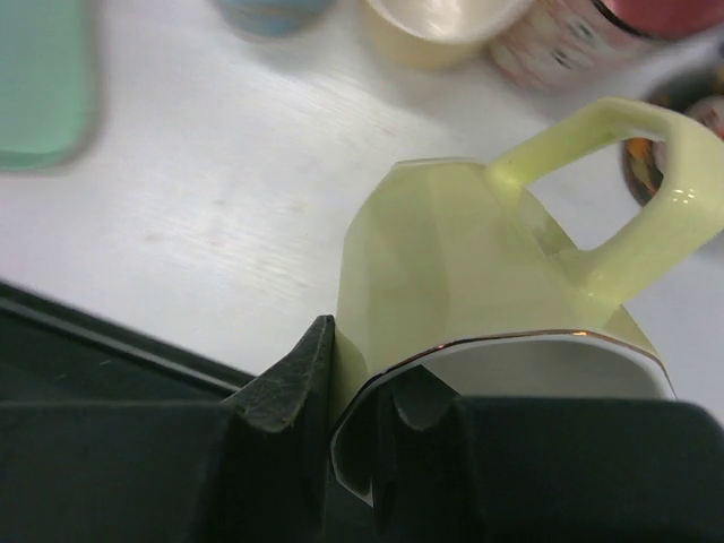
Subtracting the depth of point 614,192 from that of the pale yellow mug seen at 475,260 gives -186 mm.
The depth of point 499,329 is 90 mm.
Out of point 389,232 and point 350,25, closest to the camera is point 389,232.
